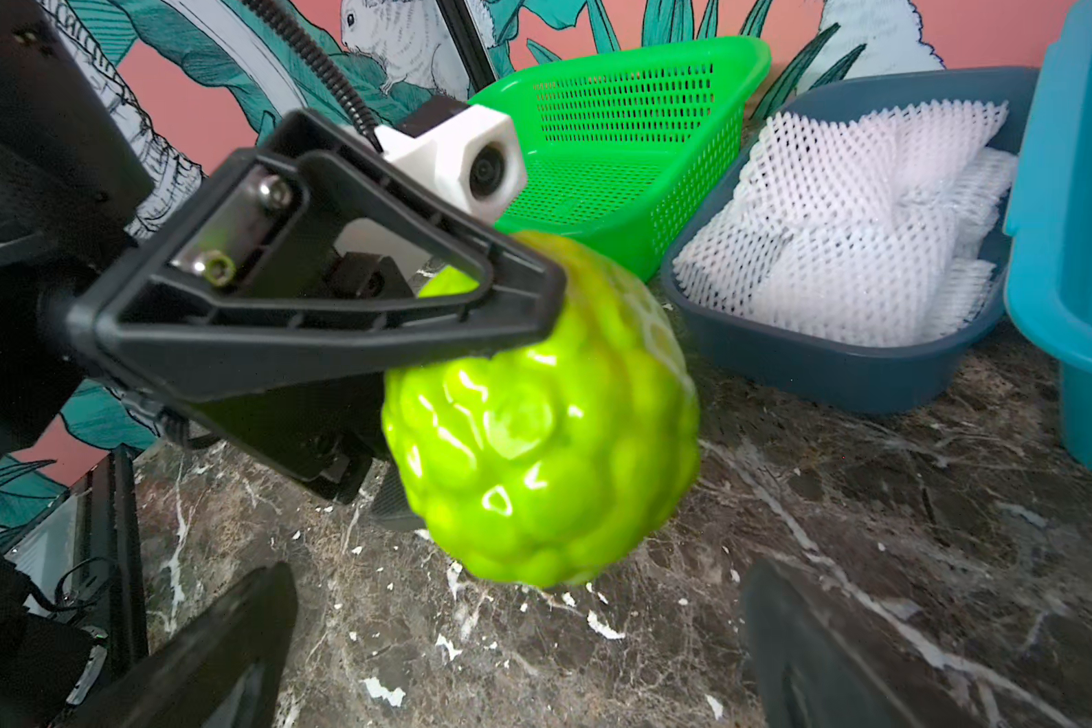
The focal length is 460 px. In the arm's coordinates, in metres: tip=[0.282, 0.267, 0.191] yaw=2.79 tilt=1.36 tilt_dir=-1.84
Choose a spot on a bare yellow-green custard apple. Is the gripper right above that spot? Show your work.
Bare yellow-green custard apple: at (543, 431)
Going straight down, the gripper lands at: (513, 591)
Offset right in the image ≈ 0.017 m
Offset up in the image ≈ 0.012 m
Image right, in the arm's axes = (cos(yaw), sin(yaw)) = (cos(2.79), sin(2.79)) = (-0.939, 0.344)
Image up, in the arm's axes = (-sin(yaw), cos(yaw)) = (-0.344, -0.939)
Move = offset right · image right + offset up · image up = 0.017 · (-0.939, 0.344) + 0.012 · (-0.344, -0.939) = (-0.020, -0.005) m
Goal = tip + move = (0.282, 0.267) + (-0.020, -0.005) = (0.262, 0.262) m
Distance to move = √((-0.020)² + (-0.005)²) = 0.021 m
Lined up (within 0.02 m)? 0.021 ≥ 0.02, so no
